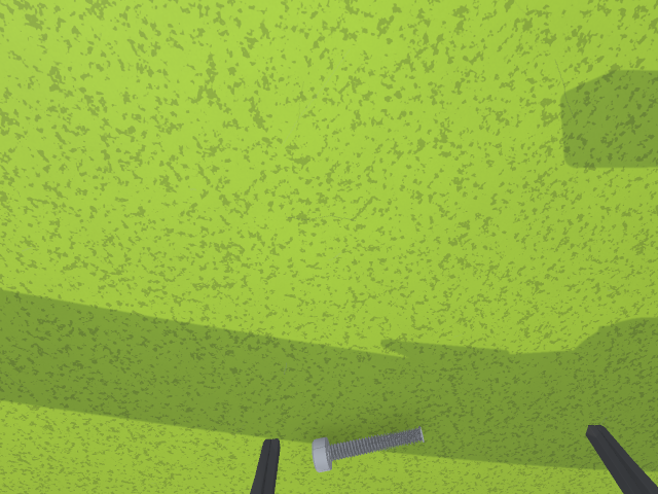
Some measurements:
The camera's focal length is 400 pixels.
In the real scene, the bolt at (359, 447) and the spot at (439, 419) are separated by 1.7 inches, point to point.
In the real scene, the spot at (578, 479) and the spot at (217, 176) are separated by 10.6 inches, point to point.
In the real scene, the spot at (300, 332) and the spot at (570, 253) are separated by 4.6 inches, point to point.
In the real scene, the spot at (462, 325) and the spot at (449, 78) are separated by 4.1 inches, point to point.
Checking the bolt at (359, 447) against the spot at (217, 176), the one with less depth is the spot at (217, 176).
